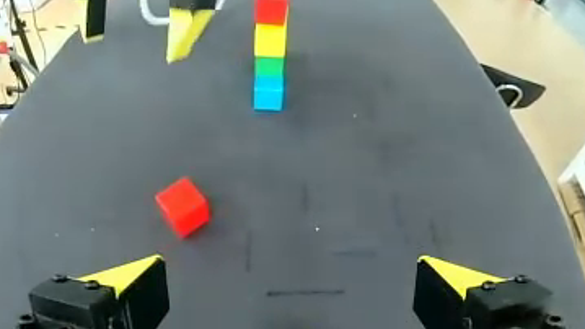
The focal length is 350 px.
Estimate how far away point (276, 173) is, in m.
0.32
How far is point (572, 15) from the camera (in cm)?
312.6
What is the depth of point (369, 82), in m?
0.43
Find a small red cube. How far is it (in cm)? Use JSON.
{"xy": [186, 209], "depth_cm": 24.7}
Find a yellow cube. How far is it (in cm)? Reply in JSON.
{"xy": [269, 38], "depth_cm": 33.3}
